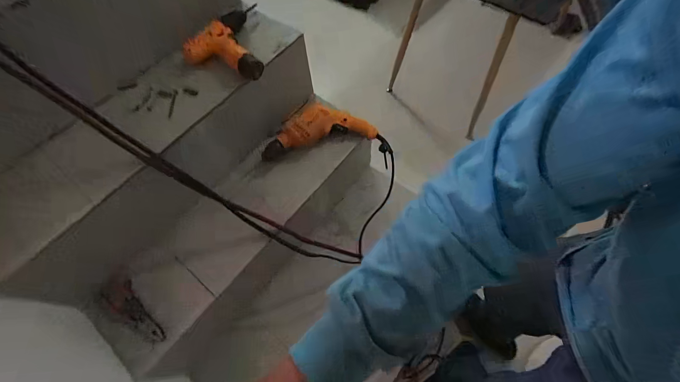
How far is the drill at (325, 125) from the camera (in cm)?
85.7
